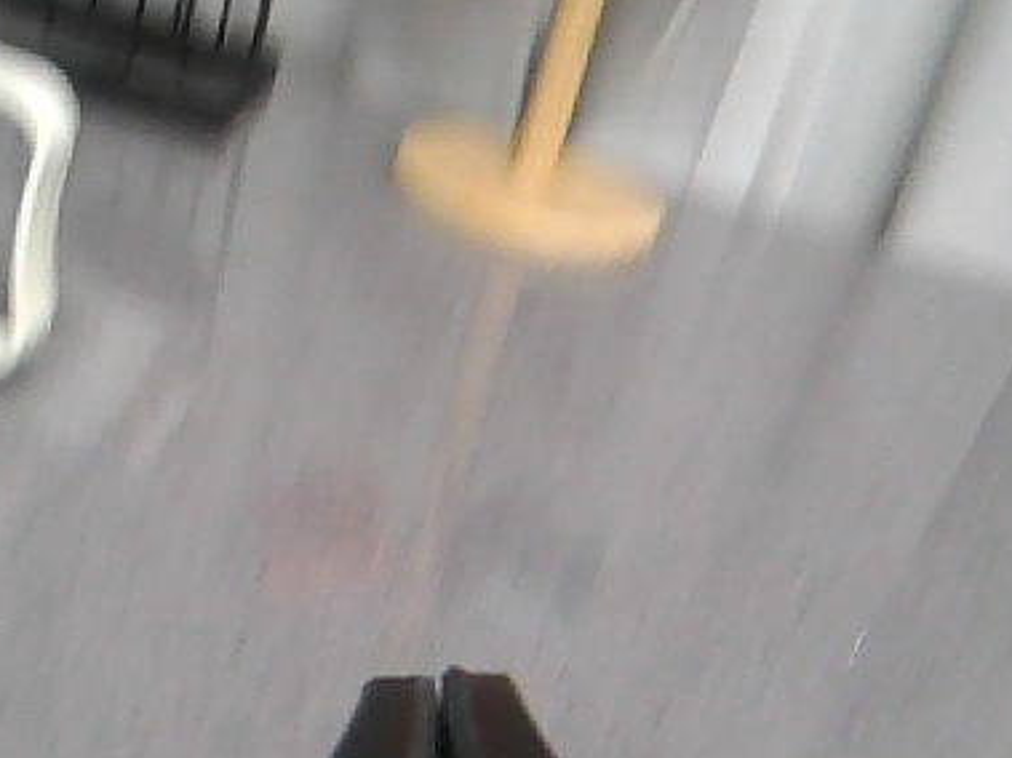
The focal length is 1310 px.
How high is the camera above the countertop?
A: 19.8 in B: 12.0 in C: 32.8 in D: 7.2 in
D
